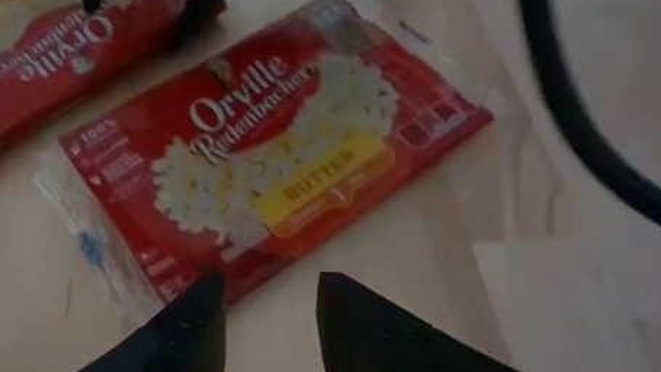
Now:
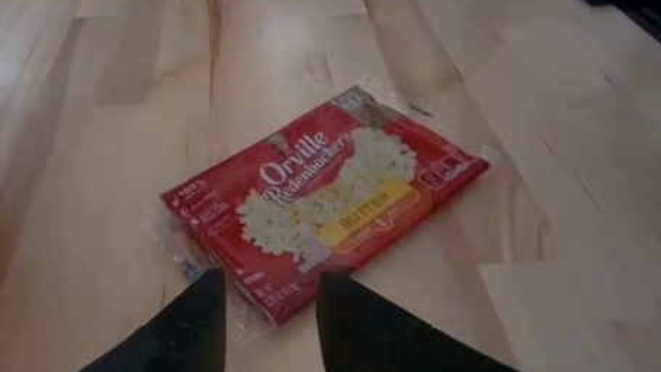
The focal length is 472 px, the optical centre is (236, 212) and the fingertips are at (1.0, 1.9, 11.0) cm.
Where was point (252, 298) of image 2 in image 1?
[157, 296]
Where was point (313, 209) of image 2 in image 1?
[252, 171]
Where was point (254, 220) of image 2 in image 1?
[174, 182]
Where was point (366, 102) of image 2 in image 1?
[345, 15]
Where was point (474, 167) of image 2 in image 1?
[472, 121]
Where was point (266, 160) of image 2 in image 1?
[201, 95]
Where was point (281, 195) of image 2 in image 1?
[213, 147]
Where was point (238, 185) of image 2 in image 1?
[160, 129]
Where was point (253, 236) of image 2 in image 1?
[169, 205]
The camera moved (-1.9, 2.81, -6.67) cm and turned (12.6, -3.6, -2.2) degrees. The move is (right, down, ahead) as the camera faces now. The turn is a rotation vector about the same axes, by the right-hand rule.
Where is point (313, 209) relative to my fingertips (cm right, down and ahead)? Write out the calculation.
Match in image 1: (252, 171)
Lens distortion: small
With the camera's turn undone = (252, 171) rotated by (-12.6, 3.6, 2.2) degrees = (282, 277)
Parallax in y = 277 - 209 = 68 px
Pixels from centre = 277 - 212 = 65 px
Depth = (focal length * move down - pixels from centre * move ahead) / parallax = (472 * 2.81 - 65 * (-6.67)) / 68 = (1326.32 - (-433.55)) / 68 = 1759.87 / 68 = 25.9 cm
Right of the camera = (x - centre x) * depth / focal length = (313 - 236) * 25.9 / 472 = 4.2 cm
Down from the camera = (y - centre y) * depth / focal length = (209 - 212) * 25.9 / 472 = -0.2 cm
Offset = (right, down, depth) - fingertips = (4.2, -0.2, 25.9) - (1.0, 1.9, 11.0) = (3.2, -2.1, 14.9) cm
If I closed now, would that point be between the fingertips? no
